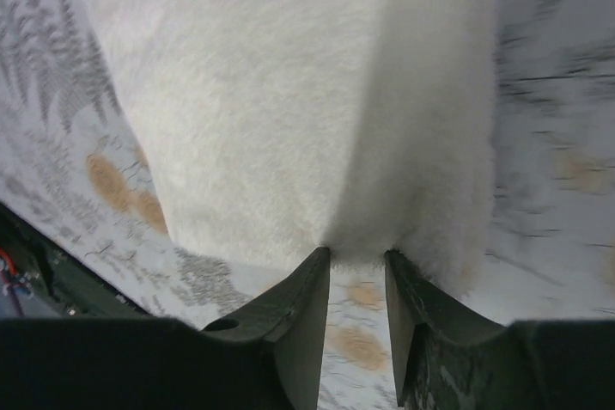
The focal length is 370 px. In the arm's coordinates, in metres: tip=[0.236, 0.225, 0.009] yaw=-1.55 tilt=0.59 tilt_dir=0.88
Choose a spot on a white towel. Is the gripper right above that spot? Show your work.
White towel: pixel (308, 103)
Spot straight below the gripper: (367, 241)
Gap right in the image ≈ -0.025 m
Gap up in the image ≈ 0.055 m
Image right, in the arm's axes = (cos(yaw), sin(yaw)) = (cos(-1.55), sin(-1.55)) = (0.021, -1.000)
Image up, in the arm's axes = (-sin(yaw), cos(yaw)) = (1.000, 0.021)
Move = gap right · image right + gap up · image up = -0.025 · (0.021, -1.000) + 0.055 · (1.000, 0.021) = (0.054, 0.026) m
Goal = tip + move = (0.236, 0.225) + (0.054, 0.026) = (0.290, 0.251) m
Length of the move = √(0.054² + 0.026²) = 0.060 m
Lined up (within 0.02 m)? 0.060 ≥ 0.02, so no
